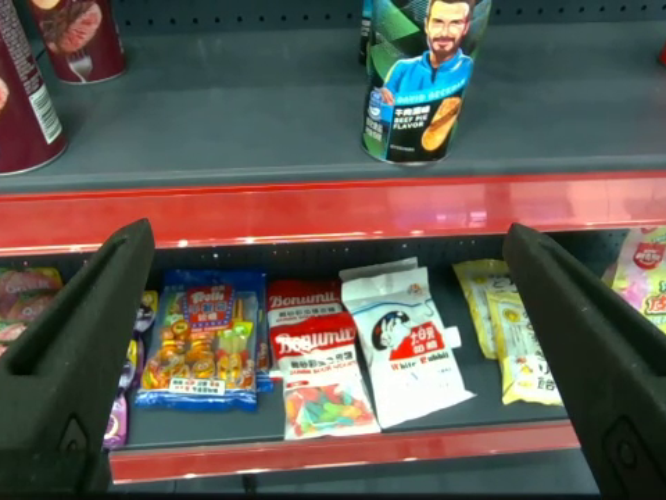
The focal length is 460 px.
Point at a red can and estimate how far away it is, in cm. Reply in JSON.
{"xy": [74, 21], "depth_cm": 38.2}
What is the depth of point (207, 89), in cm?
40.5
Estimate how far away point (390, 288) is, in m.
0.695
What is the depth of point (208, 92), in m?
0.400
